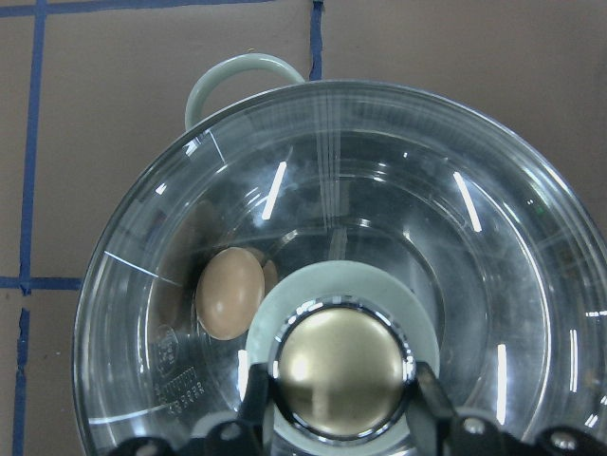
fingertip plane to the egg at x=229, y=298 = 0.109 m
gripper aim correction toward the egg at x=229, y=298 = left: 0.059 m and up: 0.003 m
